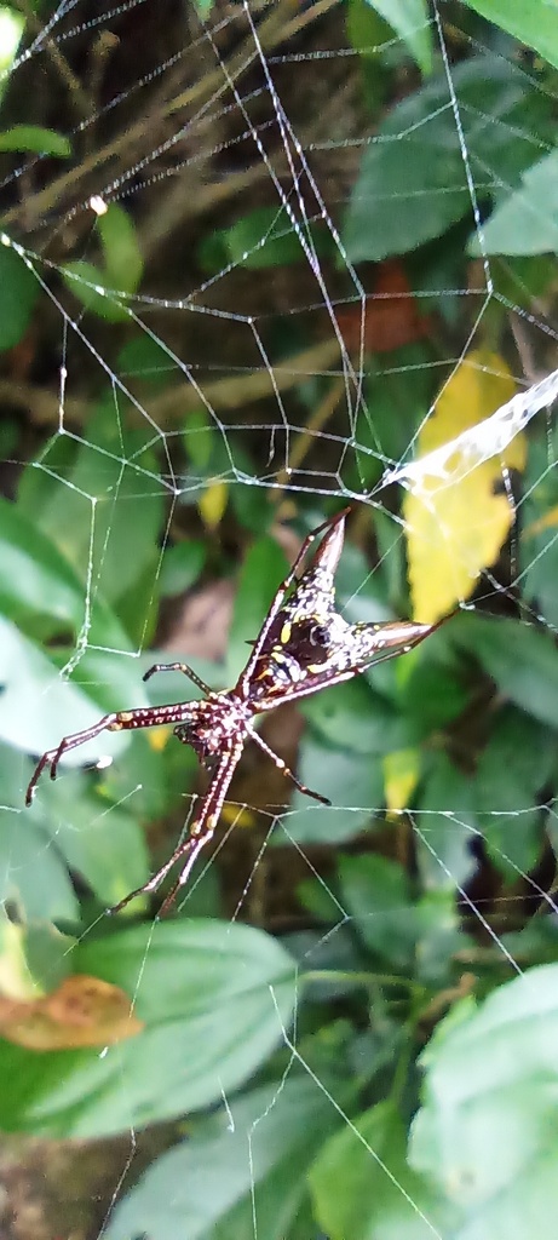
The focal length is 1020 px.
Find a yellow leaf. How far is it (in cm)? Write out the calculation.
Location: (462, 494)
Edge pixels: (430, 623), (485, 350)
Apparent span = sqrt((485 - 430)**2 + (623 - 350)**2) = 278 px
Actual span ~ 5.0 cm
Distance = focal length * actual span / apparent span = 1020 * 5.0 / 278 = 18.3 cm
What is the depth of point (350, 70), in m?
0.17
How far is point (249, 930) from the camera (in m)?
0.20
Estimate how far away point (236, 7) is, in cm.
16.4
